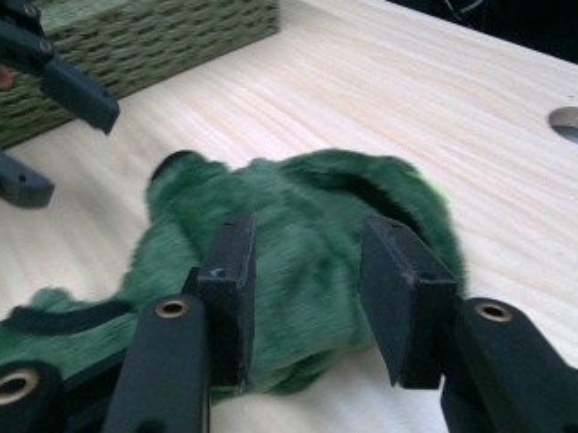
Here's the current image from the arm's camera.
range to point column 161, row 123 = 32.3 cm
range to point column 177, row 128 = 31.7 cm
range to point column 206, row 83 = 36.0 cm
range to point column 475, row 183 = 27.0 cm
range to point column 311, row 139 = 30.3 cm
